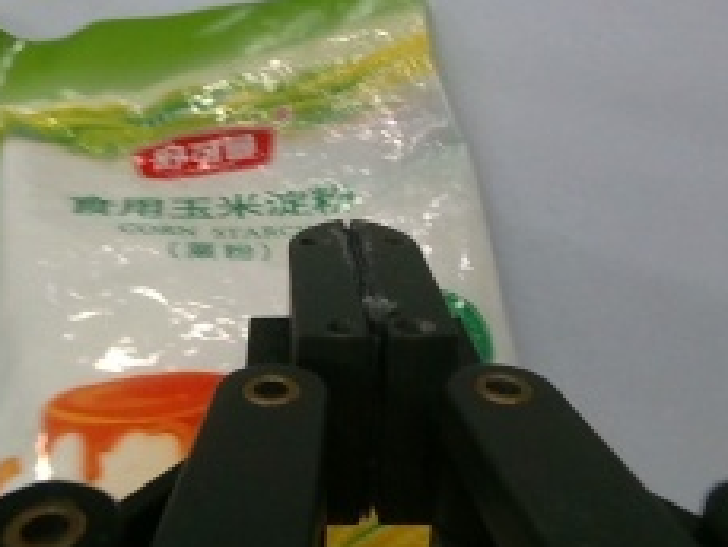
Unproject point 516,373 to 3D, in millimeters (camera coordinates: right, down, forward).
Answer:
(17, 11, 78)

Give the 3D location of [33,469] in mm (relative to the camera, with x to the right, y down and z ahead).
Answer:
(-78, 46, 158)

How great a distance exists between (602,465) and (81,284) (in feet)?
0.486

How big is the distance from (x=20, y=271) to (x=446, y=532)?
14.3 cm

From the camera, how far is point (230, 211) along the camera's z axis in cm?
19.0

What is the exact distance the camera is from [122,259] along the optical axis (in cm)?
18.0

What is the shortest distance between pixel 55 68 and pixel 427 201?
0.409ft

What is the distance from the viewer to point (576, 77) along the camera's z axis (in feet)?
0.673

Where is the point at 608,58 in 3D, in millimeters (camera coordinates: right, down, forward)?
(71, -63, 207)

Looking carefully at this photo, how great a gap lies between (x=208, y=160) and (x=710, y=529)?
16.6 cm

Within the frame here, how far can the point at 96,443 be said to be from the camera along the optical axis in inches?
6.15

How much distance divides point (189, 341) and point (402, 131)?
84mm

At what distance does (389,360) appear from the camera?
0.081 metres

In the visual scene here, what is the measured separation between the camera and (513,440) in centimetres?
6.7

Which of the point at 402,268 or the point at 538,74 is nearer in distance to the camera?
the point at 402,268

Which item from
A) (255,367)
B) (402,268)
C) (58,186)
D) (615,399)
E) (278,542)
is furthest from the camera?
(58,186)

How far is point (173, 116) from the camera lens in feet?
0.666

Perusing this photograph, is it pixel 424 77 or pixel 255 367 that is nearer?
pixel 255 367

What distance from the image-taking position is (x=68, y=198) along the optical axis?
189mm

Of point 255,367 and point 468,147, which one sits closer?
point 255,367

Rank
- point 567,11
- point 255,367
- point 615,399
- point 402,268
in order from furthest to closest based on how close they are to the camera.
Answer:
point 567,11, point 615,399, point 402,268, point 255,367

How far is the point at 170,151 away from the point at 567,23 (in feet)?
0.416

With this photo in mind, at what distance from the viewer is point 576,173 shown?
7.49 inches
